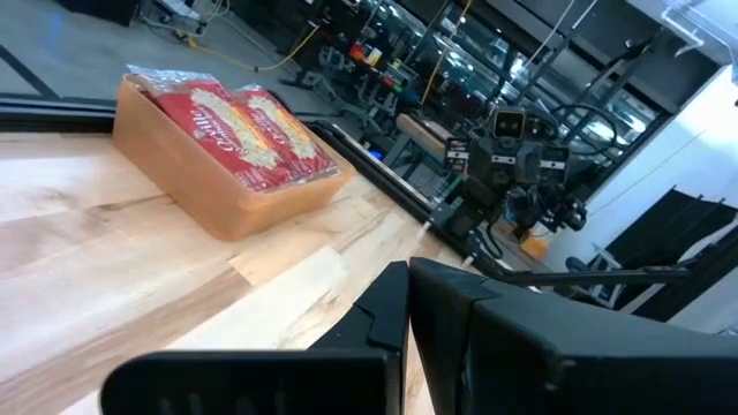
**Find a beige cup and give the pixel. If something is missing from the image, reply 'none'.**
none

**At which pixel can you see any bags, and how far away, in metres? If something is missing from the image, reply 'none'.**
(x=248, y=129), 0.4 m

